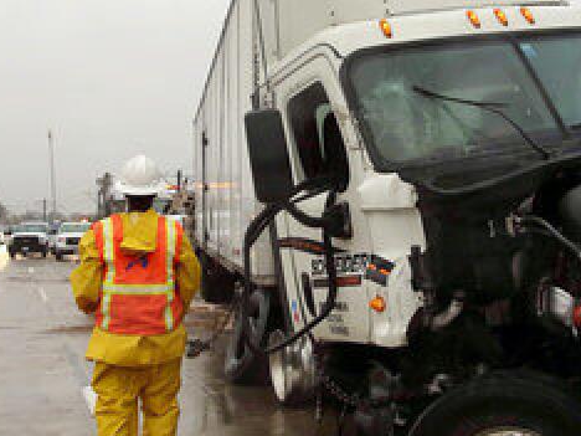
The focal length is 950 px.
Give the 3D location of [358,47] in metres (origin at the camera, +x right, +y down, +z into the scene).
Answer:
(0.36, -0.90, 4.96)

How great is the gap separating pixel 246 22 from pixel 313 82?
267cm

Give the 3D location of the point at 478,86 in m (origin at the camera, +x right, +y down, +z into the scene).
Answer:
(0.96, -0.68, 4.78)

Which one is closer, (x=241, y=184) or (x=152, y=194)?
(x=152, y=194)

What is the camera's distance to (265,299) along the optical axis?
6700 millimetres

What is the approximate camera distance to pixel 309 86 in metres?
5.26

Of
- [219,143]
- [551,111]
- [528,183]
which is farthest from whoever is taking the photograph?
[219,143]

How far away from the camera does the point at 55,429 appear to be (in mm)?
7136

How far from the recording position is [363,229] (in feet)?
14.9

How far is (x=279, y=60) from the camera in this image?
6.29m

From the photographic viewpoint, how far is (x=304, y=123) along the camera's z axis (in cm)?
538

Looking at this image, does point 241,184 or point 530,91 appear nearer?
point 530,91

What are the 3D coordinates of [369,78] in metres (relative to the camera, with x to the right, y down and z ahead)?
(0.41, -0.72, 4.83)

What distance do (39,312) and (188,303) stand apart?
11.9 meters

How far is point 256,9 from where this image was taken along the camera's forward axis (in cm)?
702

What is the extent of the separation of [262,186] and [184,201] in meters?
11.0

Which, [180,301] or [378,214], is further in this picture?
[180,301]

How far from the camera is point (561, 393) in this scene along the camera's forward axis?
3.65 metres

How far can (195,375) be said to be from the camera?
9883mm

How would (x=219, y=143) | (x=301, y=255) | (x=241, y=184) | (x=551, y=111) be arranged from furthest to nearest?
(x=219, y=143), (x=241, y=184), (x=301, y=255), (x=551, y=111)

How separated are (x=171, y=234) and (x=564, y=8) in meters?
2.60

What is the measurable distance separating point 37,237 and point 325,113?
137ft

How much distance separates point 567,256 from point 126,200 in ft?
8.50
